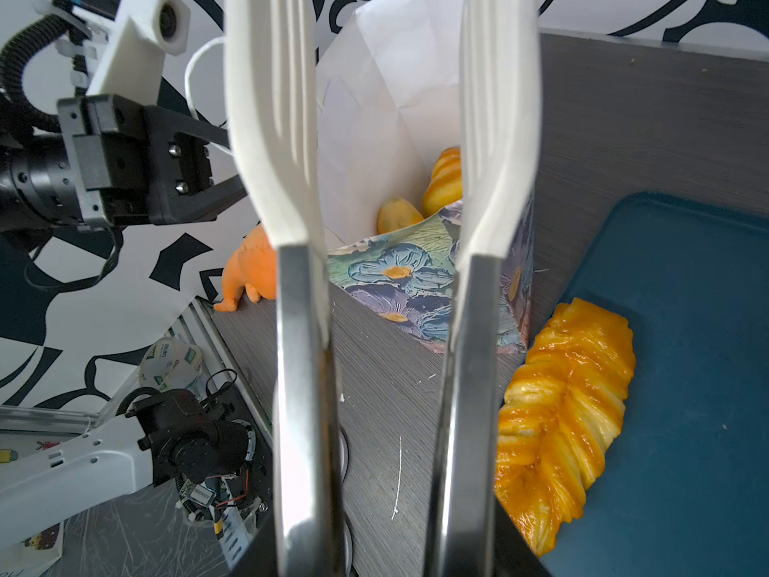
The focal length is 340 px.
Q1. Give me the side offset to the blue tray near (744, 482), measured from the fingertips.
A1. right by 11.0 inches

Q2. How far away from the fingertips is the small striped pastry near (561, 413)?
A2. 10.7 inches

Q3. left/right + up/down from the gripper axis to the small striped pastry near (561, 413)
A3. right by 6.3 inches, then down by 6.0 inches

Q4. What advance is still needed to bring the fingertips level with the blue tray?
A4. 4.1 inches

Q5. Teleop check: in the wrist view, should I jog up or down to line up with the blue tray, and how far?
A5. down by 6.3 inches

